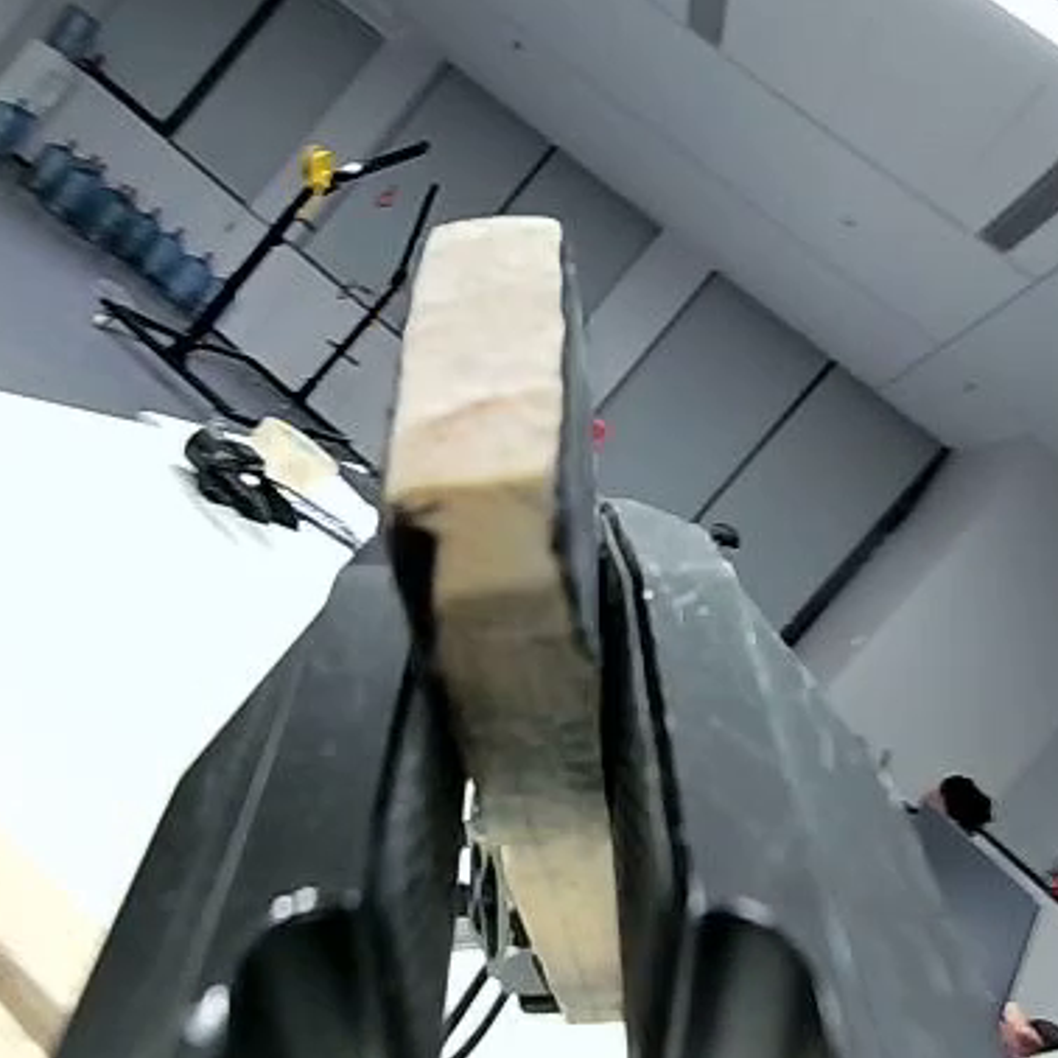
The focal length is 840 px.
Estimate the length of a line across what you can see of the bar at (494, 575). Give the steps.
Real span ≈ 7.0 cm
Edges: (477, 220), (509, 886)
Span in the image = sqrt((509 - 477)^2 + (886 - 220)^2) = 667 px
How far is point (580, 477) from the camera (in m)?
0.066
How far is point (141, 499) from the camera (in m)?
0.716
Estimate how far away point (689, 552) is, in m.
0.077
